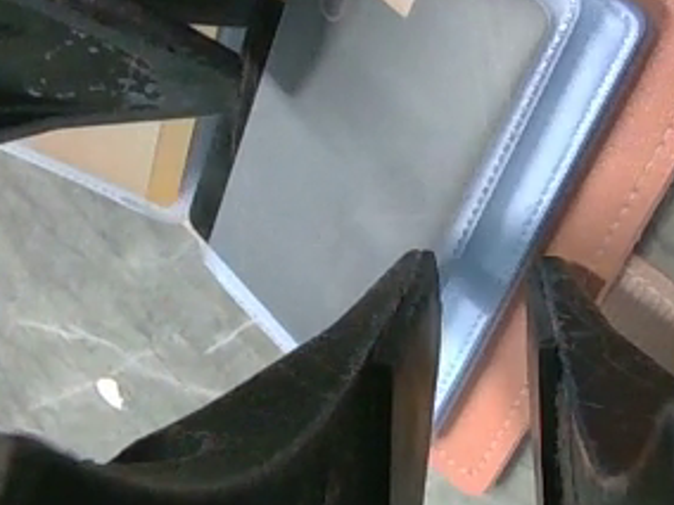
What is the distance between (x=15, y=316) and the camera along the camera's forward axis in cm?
29.2

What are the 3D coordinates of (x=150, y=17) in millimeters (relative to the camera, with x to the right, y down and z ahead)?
(-28, -36, 148)

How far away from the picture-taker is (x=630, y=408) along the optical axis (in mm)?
81

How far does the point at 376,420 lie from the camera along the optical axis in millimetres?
92

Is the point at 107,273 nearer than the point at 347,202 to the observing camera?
No

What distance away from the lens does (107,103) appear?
0.16 metres

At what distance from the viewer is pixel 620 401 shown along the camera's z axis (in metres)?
0.08

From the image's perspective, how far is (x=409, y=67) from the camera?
14.8cm

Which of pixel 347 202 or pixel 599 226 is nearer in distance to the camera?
pixel 599 226

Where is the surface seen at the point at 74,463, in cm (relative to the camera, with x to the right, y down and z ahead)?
(-1.0, 0.8, 4.1)

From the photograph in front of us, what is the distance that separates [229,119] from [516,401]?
2.95 inches

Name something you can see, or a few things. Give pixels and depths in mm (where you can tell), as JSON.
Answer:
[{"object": "stitched tan card holder", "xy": [663, 93], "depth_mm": 127}, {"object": "clear sleeve", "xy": [599, 60]}]

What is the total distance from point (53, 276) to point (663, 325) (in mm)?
178

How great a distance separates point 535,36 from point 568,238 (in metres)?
0.03

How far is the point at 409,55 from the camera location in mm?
147

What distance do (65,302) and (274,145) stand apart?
0.380 ft

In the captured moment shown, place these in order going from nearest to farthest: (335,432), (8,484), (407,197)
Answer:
(8,484)
(335,432)
(407,197)

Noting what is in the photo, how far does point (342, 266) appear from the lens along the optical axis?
17.4cm
